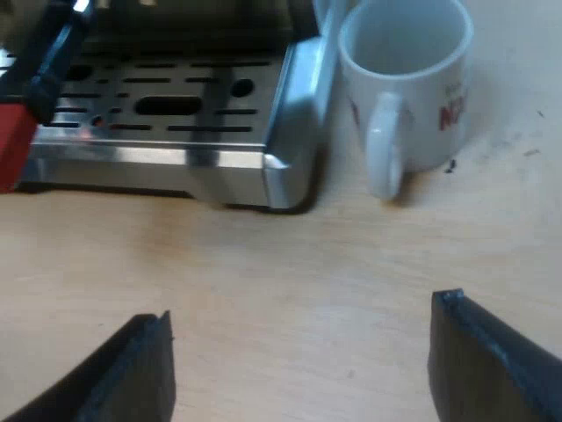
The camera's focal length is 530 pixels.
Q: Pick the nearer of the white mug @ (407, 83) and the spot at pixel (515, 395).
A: The spot at pixel (515, 395)
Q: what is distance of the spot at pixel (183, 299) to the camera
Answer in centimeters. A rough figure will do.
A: Approx. 38 cm
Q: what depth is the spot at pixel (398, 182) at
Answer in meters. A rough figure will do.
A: Approx. 0.36 m
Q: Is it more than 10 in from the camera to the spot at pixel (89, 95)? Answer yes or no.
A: Yes
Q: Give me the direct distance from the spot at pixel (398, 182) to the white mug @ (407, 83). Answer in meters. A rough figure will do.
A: Approx. 0.07 m
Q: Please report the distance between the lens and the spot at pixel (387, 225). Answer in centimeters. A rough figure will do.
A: Approx. 38 cm
